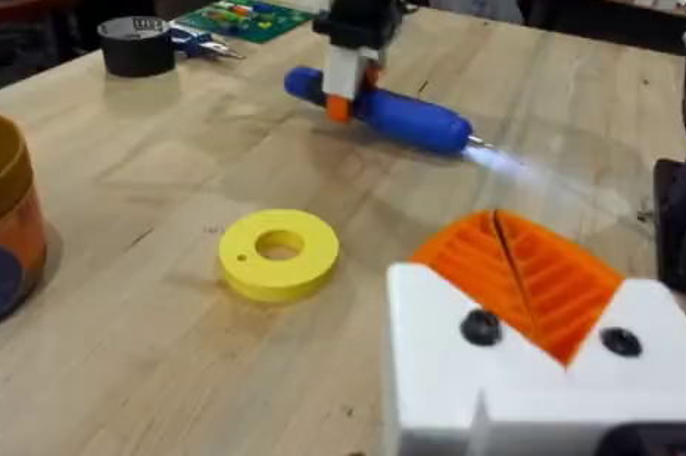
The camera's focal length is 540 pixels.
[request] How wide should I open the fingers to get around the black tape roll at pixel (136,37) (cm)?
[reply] 7.9 centimetres.
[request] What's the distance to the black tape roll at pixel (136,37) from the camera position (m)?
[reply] 0.649 metres.
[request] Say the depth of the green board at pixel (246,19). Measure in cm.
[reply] 85.2 centimetres.
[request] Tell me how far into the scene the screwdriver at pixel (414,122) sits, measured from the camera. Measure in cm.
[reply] 54.8 centimetres.
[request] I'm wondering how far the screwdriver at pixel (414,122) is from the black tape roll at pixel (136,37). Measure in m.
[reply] 0.362 metres.
